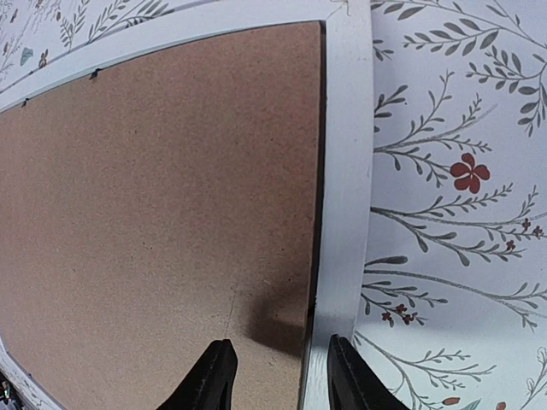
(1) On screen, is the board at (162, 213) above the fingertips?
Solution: Yes.
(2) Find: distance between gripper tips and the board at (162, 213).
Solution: That's about 7.4 cm.
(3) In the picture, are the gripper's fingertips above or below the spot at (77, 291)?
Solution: The gripper's fingertips appear below the spot at (77, 291) in the picture.
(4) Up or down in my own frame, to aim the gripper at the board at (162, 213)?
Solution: Shift up.
